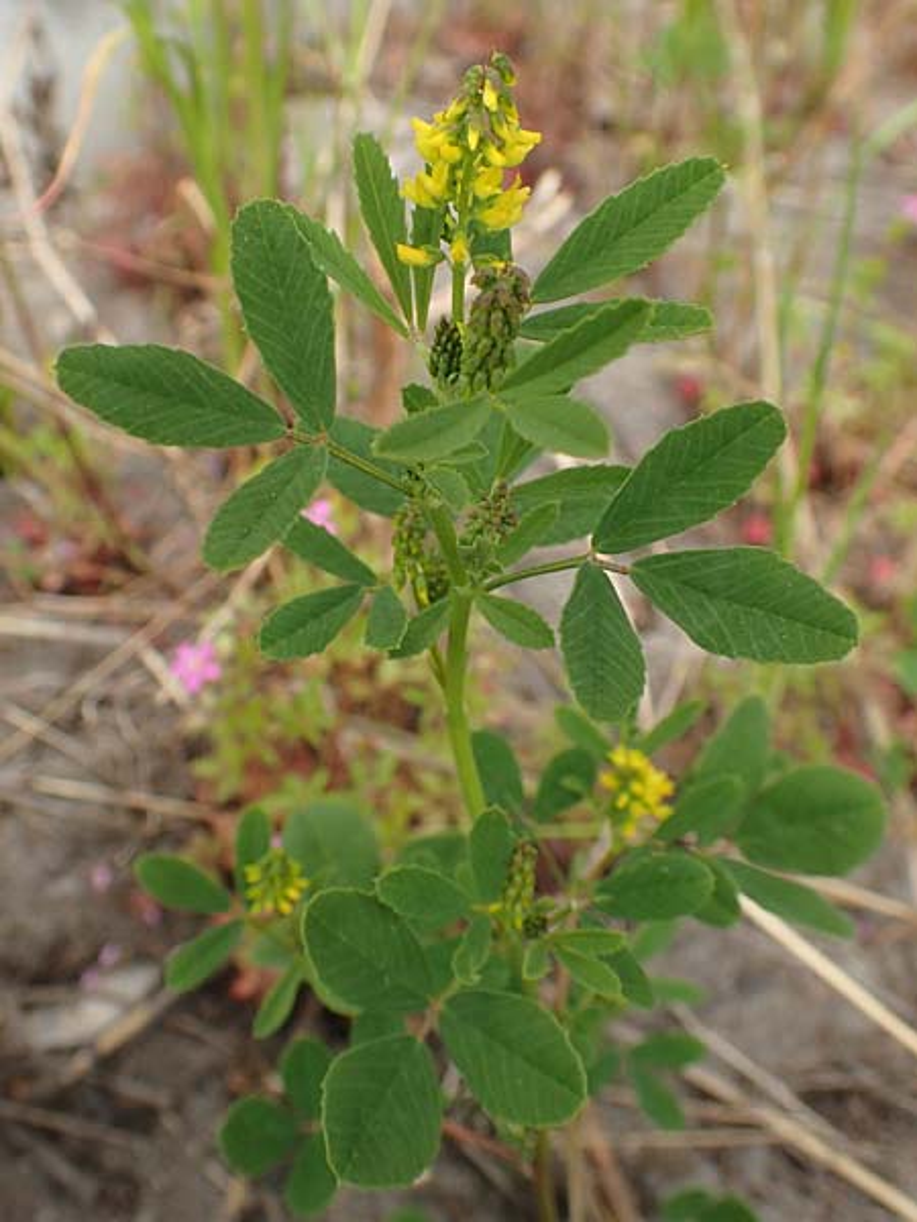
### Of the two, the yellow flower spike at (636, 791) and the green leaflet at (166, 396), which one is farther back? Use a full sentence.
In terms of distance to the camera, between the yellow flower spike at (636, 791) and the green leaflet at (166, 396) the larger belongs to the yellow flower spike.

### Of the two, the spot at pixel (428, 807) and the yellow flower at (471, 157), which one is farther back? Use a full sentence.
In terms of distance to the camera, between the spot at pixel (428, 807) and the yellow flower at (471, 157) the larger belongs to the spot at pixel (428, 807).

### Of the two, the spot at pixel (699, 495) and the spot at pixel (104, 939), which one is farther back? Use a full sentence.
In terms of distance to the camera, between the spot at pixel (699, 495) and the spot at pixel (104, 939) the larger belongs to the spot at pixel (104, 939).

